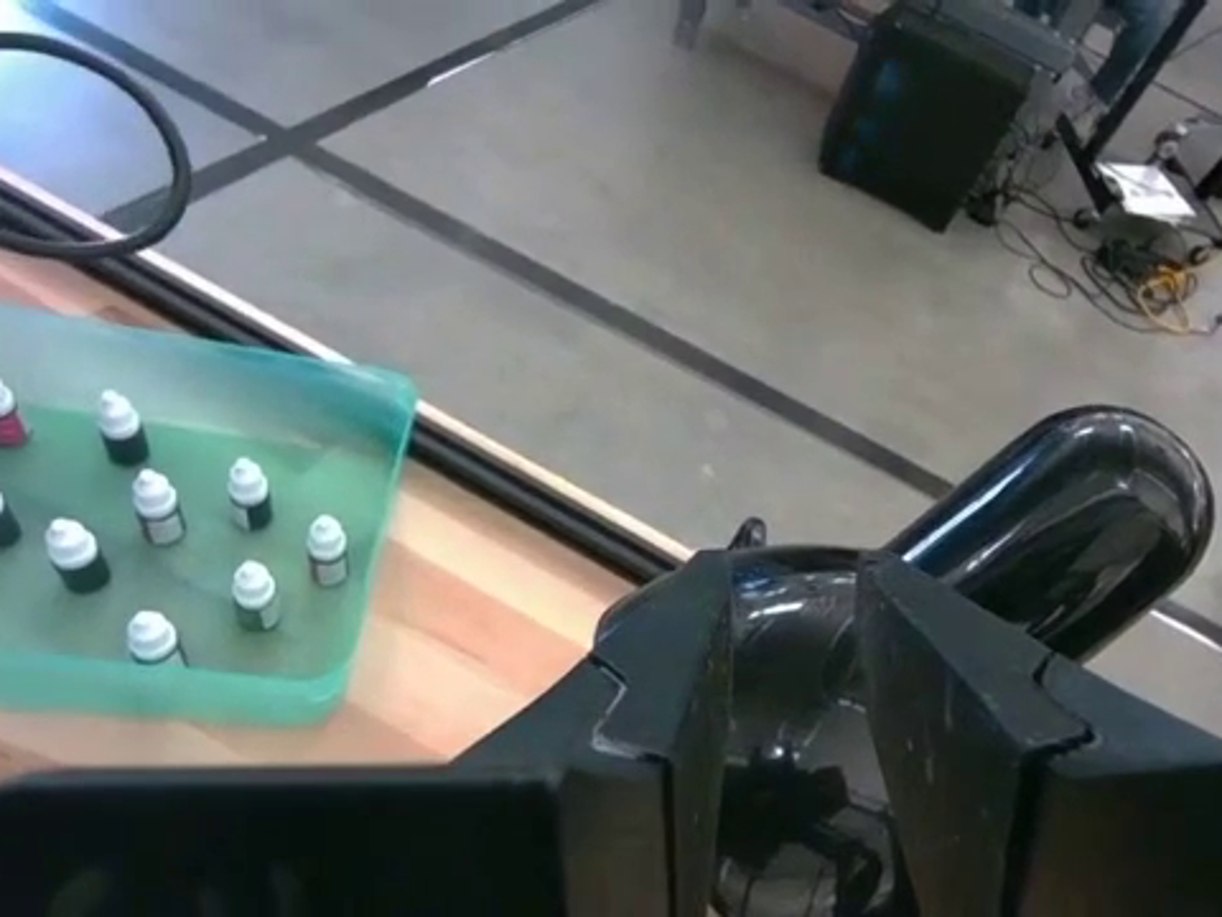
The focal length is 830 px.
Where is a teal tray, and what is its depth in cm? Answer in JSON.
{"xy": [19, 638], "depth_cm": 38.1}
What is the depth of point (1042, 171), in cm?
302.7
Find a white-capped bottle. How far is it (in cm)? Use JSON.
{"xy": [156, 500], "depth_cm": 40.6}
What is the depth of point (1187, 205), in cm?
295.2
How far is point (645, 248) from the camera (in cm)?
213.2
